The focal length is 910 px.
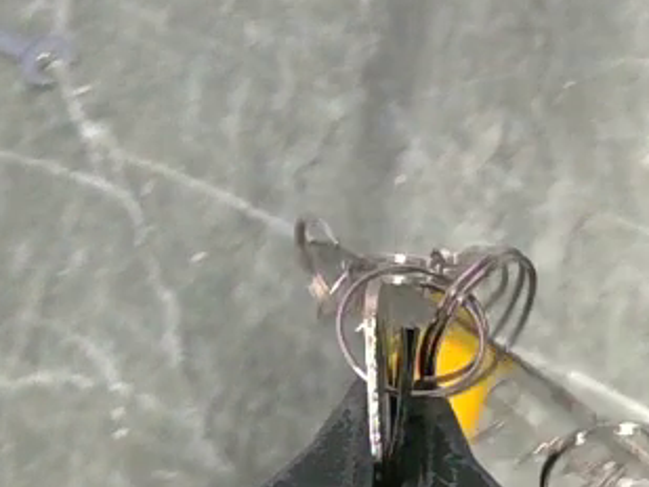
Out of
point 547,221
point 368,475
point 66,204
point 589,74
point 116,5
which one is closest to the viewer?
point 368,475

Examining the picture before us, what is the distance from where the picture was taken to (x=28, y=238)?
0.505 meters

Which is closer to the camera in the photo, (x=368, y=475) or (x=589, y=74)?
(x=368, y=475)

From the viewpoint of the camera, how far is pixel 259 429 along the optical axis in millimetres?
416

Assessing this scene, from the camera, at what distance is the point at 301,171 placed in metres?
0.470

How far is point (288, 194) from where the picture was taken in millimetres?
466

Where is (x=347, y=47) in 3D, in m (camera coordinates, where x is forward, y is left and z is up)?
(0.495, -0.014, 0.105)

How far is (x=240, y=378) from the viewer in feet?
1.409

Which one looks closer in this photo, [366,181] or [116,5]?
[366,181]

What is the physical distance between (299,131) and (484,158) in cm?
10.0

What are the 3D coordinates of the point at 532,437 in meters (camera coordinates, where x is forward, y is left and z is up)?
(0.374, -0.089, -0.083)

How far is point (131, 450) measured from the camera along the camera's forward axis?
43.1cm

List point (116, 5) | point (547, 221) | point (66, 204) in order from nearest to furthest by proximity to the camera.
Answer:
point (547, 221)
point (66, 204)
point (116, 5)

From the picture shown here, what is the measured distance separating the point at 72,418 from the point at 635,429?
0.263 metres

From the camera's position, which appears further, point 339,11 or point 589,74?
point 339,11

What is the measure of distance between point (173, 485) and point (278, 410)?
0.058m

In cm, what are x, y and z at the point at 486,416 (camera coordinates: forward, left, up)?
(38.2, -7.0, -7.5)

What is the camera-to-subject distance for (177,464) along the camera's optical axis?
42.1cm

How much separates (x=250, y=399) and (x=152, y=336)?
0.210ft

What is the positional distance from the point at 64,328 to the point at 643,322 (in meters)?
0.283

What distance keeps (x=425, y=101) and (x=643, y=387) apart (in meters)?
0.184

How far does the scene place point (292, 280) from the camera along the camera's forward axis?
44.4cm

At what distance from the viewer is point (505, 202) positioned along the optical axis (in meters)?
0.426
